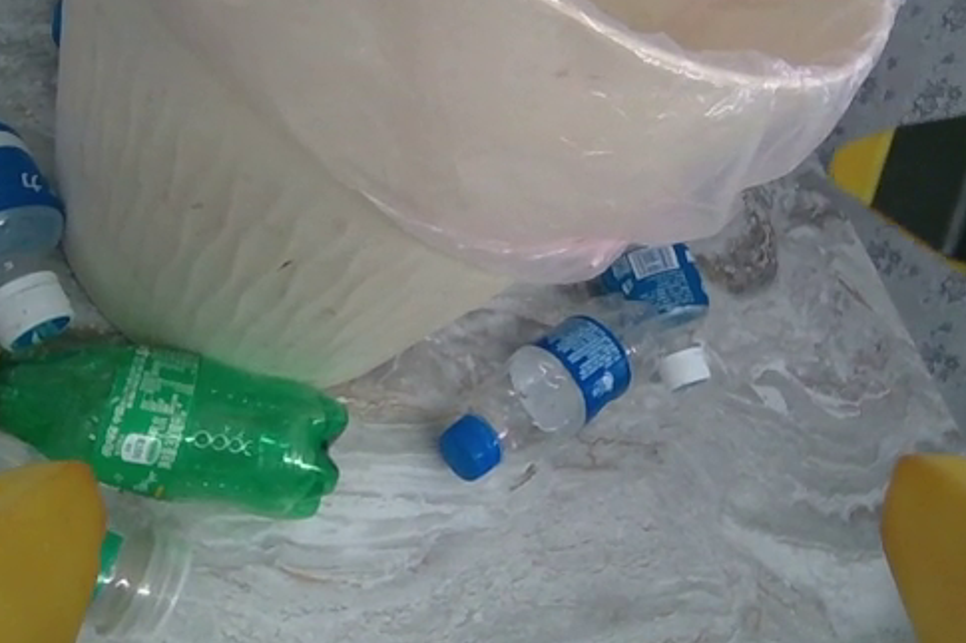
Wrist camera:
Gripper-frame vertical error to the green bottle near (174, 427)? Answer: You'd move 5.4 in down.
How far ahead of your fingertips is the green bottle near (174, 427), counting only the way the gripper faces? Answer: Something like 6.7 in.
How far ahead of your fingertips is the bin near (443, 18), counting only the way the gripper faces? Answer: Something like 3.5 in.
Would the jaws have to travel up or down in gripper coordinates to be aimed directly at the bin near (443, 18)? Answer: It's up in the gripper's frame.
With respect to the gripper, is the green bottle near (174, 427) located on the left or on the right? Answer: Looks like left.
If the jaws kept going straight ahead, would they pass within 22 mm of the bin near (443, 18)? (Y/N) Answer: N
